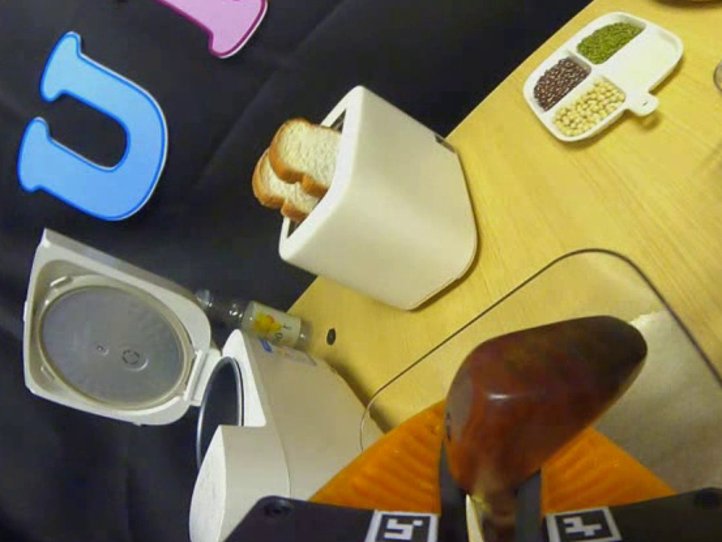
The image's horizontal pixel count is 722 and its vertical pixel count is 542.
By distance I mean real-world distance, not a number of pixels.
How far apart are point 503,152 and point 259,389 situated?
14.27 inches

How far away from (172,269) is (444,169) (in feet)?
1.914

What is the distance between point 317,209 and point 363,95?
176 mm

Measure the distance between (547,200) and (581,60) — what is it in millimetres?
185

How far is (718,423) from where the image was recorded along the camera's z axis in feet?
0.498

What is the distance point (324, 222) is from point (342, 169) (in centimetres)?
5.1

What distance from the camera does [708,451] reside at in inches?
5.91

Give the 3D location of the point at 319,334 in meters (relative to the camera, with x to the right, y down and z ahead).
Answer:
(-0.068, 0.111, 0.640)

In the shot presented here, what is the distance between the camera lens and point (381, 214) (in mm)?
334

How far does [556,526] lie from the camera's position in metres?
0.063

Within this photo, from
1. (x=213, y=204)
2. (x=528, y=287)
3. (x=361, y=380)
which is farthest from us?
(x=213, y=204)

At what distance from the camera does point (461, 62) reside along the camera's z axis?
21.27 inches

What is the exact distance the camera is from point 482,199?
42.1cm

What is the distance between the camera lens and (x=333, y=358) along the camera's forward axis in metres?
0.571

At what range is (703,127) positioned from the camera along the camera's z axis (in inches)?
8.31

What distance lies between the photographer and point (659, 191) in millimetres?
235

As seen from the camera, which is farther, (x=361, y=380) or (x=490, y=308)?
(x=361, y=380)

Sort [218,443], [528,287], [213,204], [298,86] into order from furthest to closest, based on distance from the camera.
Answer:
[213,204] > [298,86] > [528,287] > [218,443]

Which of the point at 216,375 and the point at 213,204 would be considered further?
the point at 213,204

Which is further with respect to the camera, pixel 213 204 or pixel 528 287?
pixel 213 204

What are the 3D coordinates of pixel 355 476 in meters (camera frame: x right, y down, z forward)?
(-0.006, 0.061, 0.098)

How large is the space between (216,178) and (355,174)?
41.5 cm

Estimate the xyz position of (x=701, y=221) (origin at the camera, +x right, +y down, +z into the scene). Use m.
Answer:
(0.215, -0.030, 0.200)
